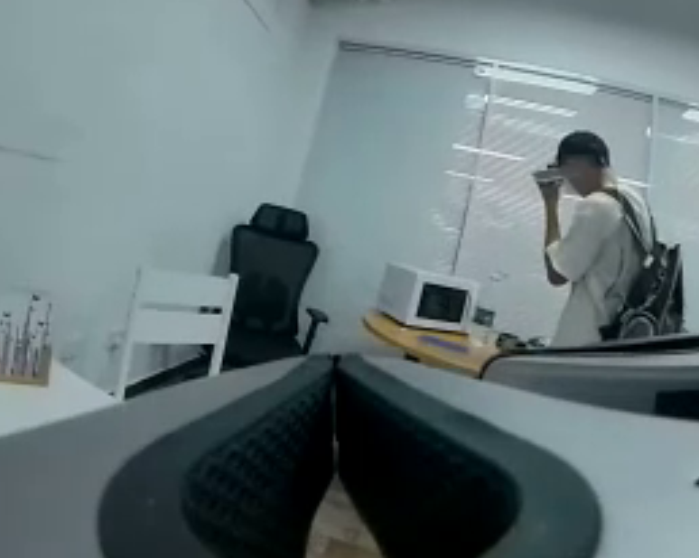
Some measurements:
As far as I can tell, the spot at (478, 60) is 2.34 m from the camera.
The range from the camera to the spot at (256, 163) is 2.49 m.
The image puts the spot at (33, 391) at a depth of 0.54 m.
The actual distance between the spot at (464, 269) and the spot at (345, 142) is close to 1.10 m.
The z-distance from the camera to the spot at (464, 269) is 2.50 m.
